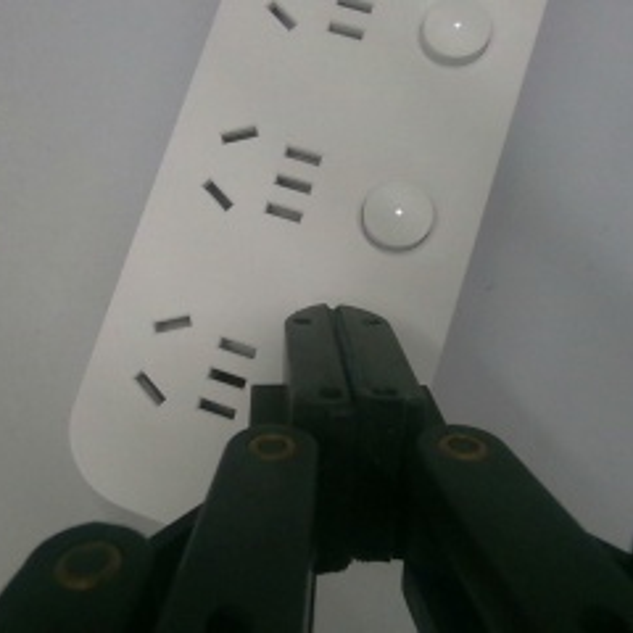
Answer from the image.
if the fingers only open to 34 millimeters, is the button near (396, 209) narrow enough for them? Yes
In the camera's frame, what displacement brings the button near (396, 209) to where the power strip near (323, 180) is? Give left/right, up/down and forward/back. I need it in mm. left 14 / up 7 / forward 3
